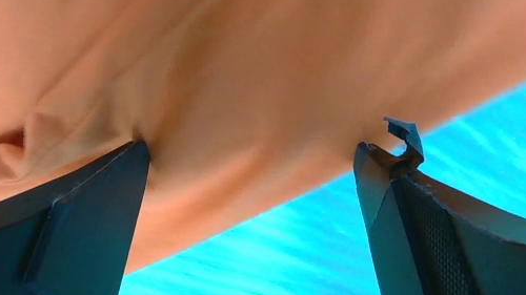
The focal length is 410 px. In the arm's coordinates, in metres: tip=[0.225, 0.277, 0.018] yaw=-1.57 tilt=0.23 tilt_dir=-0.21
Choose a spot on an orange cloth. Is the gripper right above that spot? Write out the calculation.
Orange cloth: at (227, 8)
Where the gripper would land: (248, 153)
Offset right in the image ≈ -0.006 m
Offset up in the image ≈ 0.054 m
Image right, in the arm's axes = (cos(yaw), sin(yaw)) = (cos(-1.57), sin(-1.57)) = (0.001, -1.000)
Image up, in the arm's axes = (-sin(yaw), cos(yaw)) = (1.000, 0.001)
Move = offset right · image right + offset up · image up = -0.006 · (0.001, -1.000) + 0.054 · (1.000, 0.001) = (0.054, 0.006) m
Goal = tip + move = (0.225, 0.277) + (0.054, 0.006) = (0.279, 0.283) m
Length of the move = √(0.054² + 0.006²) = 0.054 m
Lined up (within 0.02 m)? 0.054 ≥ 0.02, so no
